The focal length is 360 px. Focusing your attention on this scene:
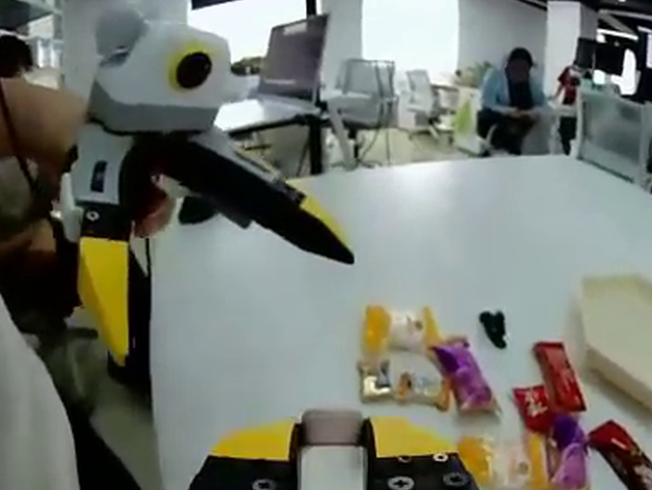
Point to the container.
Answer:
[649, 333]

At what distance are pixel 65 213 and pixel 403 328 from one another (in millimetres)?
268

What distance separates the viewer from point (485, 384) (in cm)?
24.6

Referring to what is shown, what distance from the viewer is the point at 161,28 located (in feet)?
0.494

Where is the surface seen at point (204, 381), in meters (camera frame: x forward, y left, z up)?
(0.279, 0.103, -0.114)

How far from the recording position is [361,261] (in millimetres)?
440

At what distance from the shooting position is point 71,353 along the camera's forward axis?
119.0 centimetres

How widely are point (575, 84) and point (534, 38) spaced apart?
6.855ft

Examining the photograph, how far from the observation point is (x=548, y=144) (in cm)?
229.2

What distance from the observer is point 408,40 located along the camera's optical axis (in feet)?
13.653

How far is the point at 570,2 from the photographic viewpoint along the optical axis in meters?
3.624

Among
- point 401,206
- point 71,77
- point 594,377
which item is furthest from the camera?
point 71,77

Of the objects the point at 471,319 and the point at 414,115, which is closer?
the point at 471,319

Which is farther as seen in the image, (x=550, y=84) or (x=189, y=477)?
(x=550, y=84)

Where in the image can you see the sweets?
(464, 379)

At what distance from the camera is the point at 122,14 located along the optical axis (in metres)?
0.143

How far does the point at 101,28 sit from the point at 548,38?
20.814 feet

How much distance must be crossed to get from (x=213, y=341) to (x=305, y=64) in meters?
0.731

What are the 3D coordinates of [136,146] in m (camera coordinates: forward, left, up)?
(0.179, 0.107, 0.056)
